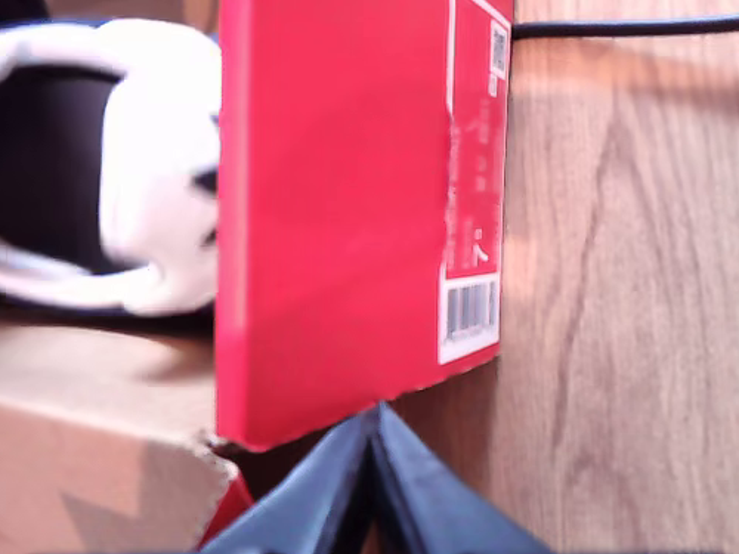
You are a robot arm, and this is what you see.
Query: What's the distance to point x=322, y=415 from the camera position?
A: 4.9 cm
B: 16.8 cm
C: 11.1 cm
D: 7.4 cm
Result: C
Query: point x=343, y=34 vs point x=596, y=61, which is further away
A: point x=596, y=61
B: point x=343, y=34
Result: A
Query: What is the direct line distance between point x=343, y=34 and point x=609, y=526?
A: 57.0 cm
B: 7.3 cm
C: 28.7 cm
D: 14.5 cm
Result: D
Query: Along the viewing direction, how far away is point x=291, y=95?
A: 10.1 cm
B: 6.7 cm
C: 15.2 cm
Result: A
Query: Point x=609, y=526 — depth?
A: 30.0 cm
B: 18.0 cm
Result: B
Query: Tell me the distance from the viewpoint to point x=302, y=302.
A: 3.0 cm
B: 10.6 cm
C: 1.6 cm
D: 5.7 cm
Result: B
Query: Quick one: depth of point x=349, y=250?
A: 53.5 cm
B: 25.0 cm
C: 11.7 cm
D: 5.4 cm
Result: C
